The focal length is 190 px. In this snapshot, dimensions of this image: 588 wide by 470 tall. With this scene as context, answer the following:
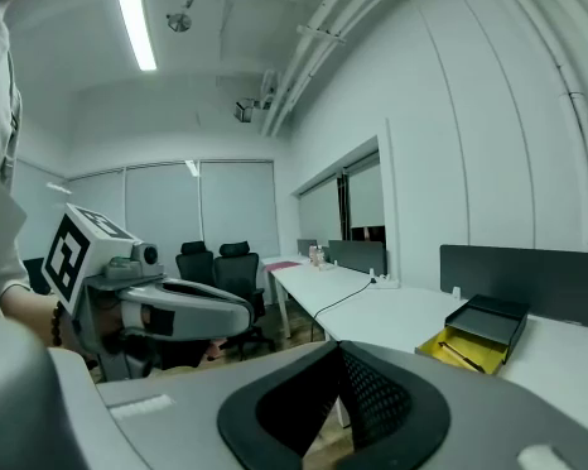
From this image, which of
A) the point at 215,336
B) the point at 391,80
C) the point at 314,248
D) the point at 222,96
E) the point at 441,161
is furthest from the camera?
the point at 222,96

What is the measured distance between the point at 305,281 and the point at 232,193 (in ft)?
7.34

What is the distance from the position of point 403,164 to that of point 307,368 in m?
1.28

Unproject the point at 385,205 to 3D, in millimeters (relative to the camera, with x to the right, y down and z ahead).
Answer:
(613, -211, 1187)

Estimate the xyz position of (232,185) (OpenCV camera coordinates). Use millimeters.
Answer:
(-1004, -804, 3105)

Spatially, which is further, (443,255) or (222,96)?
(222,96)

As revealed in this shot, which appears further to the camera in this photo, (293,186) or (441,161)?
(293,186)

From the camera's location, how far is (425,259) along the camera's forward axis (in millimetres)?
920

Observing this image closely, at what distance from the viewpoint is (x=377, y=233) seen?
1579 millimetres

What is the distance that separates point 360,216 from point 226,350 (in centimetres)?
194.5

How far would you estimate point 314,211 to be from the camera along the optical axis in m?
2.75

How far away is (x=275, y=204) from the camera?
328.7cm

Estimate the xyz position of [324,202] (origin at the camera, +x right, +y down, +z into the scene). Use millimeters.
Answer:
(390, -420, 2431)

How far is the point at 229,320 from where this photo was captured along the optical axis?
14.1 cm

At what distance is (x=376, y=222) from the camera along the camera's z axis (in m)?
1.59

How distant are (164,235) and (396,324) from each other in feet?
10.56

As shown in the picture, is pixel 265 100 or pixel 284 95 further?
pixel 265 100

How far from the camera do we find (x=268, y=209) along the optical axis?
3.25 m

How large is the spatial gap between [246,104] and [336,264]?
9.626 ft

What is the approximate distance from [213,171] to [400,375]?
3.43m

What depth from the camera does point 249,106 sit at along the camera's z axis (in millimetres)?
2884

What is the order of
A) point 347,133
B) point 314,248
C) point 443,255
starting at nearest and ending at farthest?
point 443,255
point 347,133
point 314,248

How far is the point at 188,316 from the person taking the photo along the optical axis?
0.426ft
